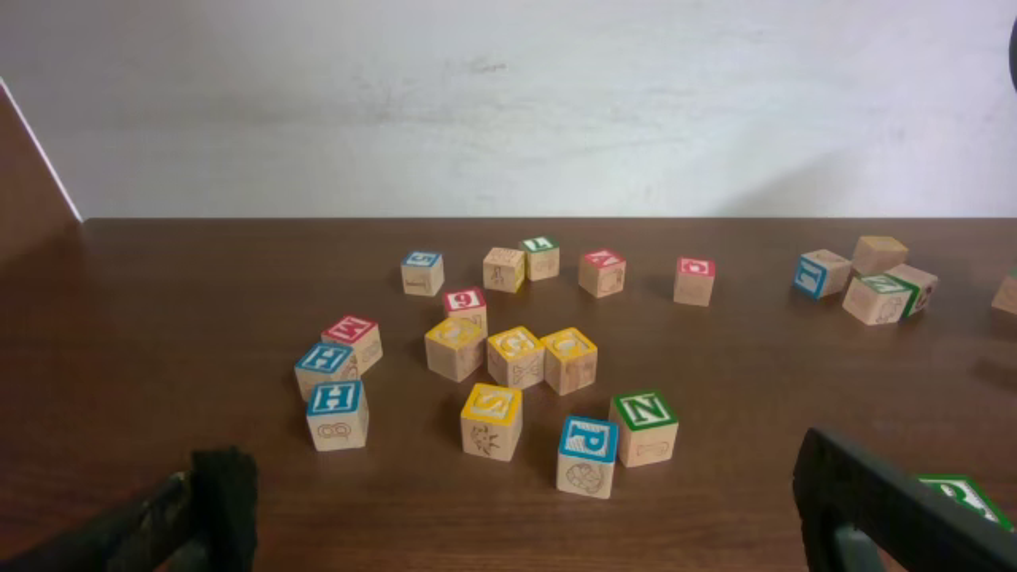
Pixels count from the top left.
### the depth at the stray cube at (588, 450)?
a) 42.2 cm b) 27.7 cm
b)

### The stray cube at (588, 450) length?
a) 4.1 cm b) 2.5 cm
a)

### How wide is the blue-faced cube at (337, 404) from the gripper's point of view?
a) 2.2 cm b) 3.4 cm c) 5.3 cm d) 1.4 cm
b)

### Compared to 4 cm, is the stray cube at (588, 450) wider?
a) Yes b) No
b)

